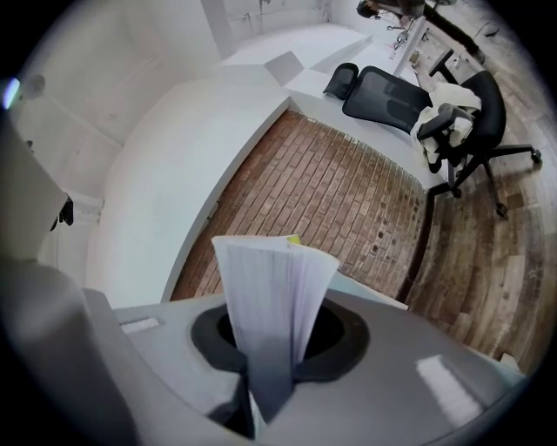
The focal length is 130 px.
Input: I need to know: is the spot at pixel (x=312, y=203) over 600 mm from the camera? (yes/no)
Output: Yes
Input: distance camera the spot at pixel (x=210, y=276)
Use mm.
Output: 705
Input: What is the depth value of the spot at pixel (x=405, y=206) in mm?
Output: 712
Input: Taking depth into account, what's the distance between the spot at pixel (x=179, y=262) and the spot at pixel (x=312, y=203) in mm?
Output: 844
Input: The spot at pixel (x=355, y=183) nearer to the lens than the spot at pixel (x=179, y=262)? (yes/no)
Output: No
